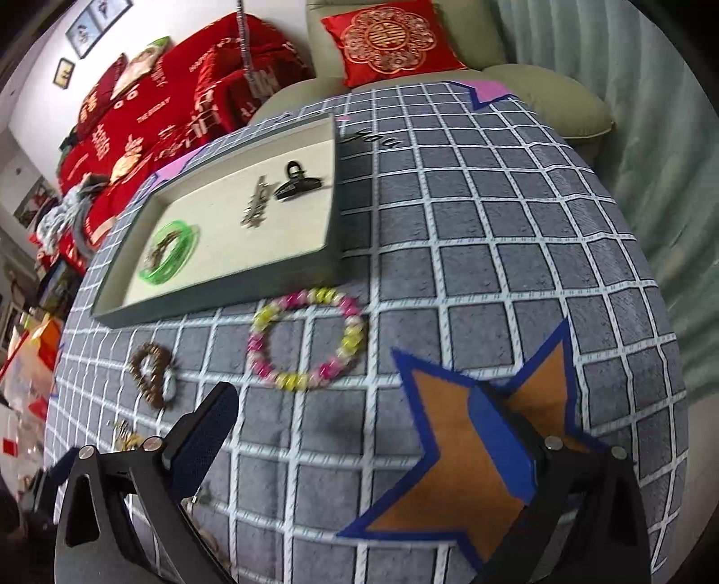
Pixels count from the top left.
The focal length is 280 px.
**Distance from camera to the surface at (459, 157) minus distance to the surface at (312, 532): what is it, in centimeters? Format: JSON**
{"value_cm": 10.6}

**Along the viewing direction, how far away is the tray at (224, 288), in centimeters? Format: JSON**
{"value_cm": 16.9}

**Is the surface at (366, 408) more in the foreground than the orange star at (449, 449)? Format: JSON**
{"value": false}

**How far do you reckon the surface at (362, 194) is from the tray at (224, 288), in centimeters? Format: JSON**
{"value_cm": 13.0}

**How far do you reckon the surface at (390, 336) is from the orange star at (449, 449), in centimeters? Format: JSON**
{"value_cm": 6.8}

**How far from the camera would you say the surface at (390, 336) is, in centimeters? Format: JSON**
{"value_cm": 15.0}

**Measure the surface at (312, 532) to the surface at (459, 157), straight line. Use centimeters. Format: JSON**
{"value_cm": 30.0}

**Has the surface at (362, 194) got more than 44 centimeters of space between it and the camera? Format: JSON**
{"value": false}

